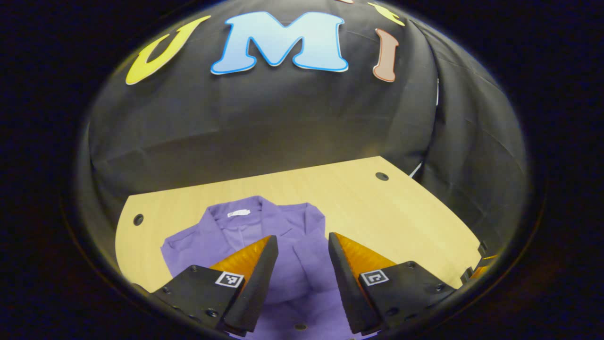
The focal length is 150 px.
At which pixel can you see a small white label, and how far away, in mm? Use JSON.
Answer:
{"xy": [238, 213], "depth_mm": 326}

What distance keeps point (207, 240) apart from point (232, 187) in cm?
21.8

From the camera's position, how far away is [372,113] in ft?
1.65

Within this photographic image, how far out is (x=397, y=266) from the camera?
2.38 inches

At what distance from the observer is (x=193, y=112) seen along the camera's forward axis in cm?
31.0

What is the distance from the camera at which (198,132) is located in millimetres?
352

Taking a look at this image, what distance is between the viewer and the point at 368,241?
288mm

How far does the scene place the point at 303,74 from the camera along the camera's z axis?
1.117 ft

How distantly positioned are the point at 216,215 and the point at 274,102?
372 mm

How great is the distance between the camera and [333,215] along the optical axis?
1.165ft

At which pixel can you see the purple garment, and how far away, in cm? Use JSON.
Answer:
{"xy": [263, 232], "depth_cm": 28.7}

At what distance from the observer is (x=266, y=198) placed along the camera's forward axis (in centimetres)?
39.5

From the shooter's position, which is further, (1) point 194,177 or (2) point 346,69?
(1) point 194,177

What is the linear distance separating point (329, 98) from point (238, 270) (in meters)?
0.50

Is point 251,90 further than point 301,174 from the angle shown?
No

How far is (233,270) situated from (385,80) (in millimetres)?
706

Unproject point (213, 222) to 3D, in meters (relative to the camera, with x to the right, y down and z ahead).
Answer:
(-0.202, 0.130, 0.280)

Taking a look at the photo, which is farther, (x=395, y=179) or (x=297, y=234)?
(x=395, y=179)

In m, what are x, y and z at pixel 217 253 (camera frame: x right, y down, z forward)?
(-0.170, 0.187, 0.223)

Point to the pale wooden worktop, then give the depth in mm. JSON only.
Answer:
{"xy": [377, 208], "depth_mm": 380}
